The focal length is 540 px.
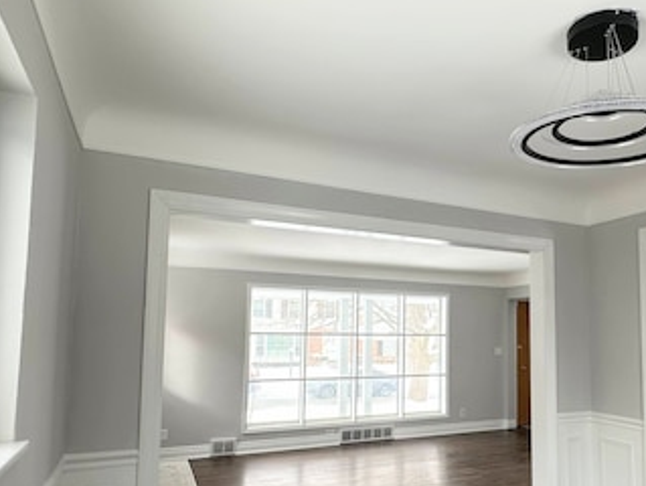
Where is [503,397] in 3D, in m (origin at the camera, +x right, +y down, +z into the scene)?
(2.82, 2.42, 7.84)

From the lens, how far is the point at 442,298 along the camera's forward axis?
7926mm

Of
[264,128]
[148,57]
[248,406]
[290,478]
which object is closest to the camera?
[148,57]

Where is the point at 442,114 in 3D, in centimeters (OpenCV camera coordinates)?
(56, -58, 246)

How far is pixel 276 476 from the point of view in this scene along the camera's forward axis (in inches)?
218

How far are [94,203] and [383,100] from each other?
1.37 metres

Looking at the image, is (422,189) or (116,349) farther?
(422,189)

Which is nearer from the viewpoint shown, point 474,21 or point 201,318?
point 474,21

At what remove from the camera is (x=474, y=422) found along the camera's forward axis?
25.2 feet

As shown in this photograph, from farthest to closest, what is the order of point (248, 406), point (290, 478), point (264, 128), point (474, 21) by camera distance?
point (248, 406)
point (290, 478)
point (264, 128)
point (474, 21)

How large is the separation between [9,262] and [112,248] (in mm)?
1006

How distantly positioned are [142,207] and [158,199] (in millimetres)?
79

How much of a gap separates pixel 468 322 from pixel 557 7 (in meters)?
6.77

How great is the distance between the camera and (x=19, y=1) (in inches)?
63.2

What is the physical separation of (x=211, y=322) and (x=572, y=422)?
4.71 metres

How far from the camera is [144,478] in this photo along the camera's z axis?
2537 millimetres

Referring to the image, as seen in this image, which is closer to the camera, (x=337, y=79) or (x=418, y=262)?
(x=337, y=79)

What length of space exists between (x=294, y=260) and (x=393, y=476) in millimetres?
3016

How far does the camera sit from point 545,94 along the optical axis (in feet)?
7.11

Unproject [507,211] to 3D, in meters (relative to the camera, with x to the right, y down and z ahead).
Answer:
(1.23, -0.20, 3.44)

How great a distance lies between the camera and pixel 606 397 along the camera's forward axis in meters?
3.28

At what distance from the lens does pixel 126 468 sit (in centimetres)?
252

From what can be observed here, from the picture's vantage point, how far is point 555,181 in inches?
130
